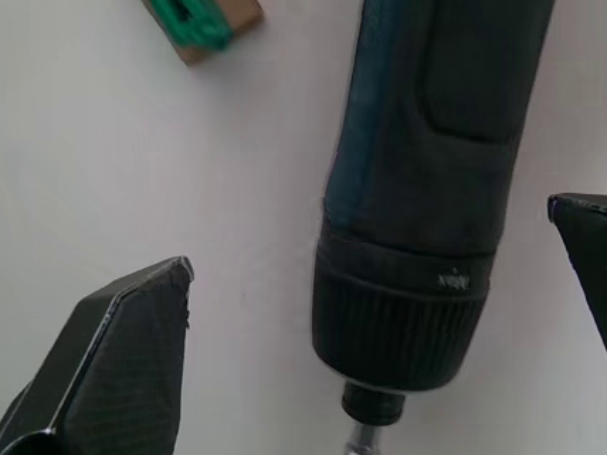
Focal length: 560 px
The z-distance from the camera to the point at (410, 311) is 10.2 cm.
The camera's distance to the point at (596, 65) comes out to 10.8 cm.
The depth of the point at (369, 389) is 11.6 cm.
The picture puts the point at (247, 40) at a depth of 13.1 cm.
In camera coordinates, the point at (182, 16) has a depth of 12.6 cm.
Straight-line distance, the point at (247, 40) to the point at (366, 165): 5.1 cm.
